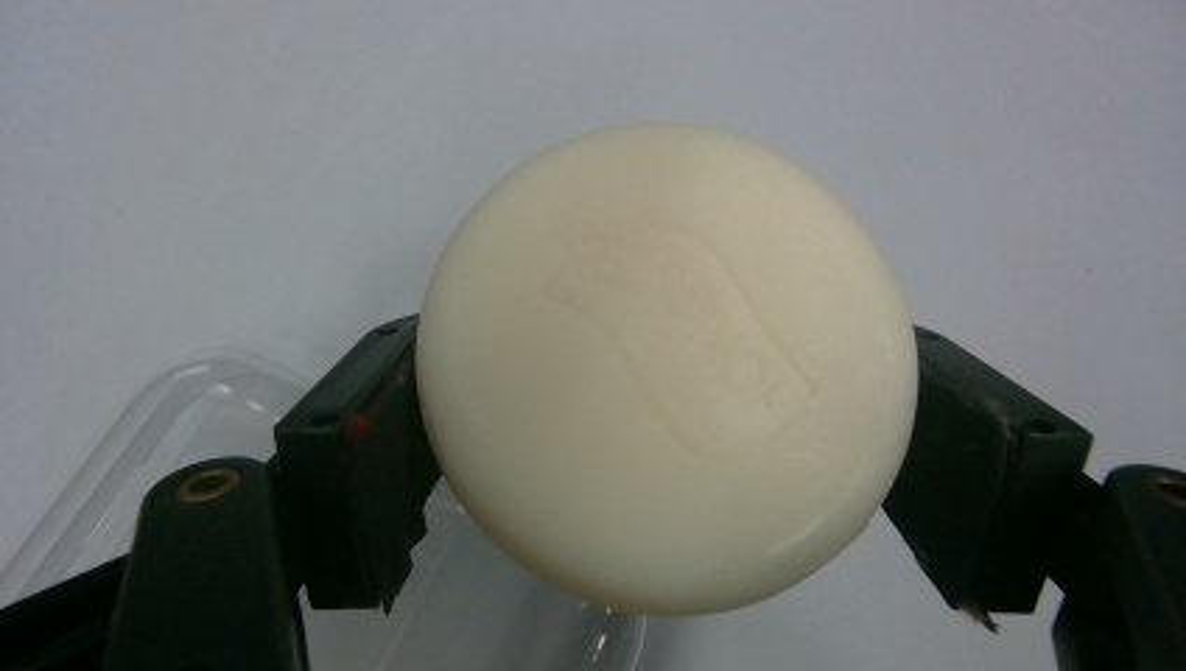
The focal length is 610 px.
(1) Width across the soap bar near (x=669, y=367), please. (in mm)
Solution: about 59 mm
